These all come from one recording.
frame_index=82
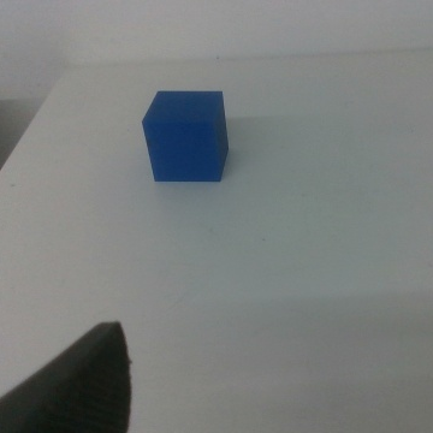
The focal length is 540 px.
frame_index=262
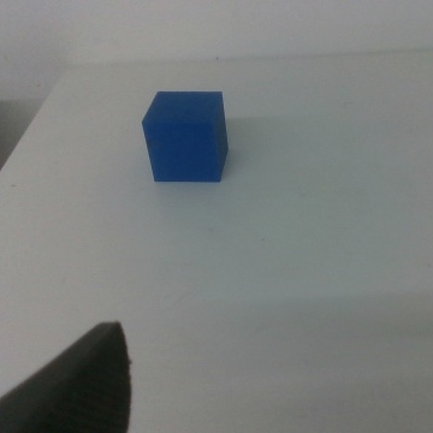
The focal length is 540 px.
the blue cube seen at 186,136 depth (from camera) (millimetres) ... 370
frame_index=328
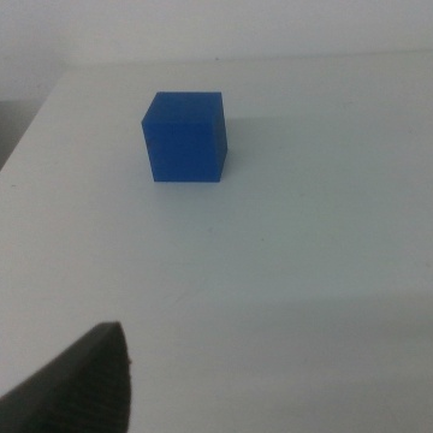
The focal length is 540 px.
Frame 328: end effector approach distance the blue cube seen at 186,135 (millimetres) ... 265
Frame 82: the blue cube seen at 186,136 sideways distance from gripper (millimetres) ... 68 to the left
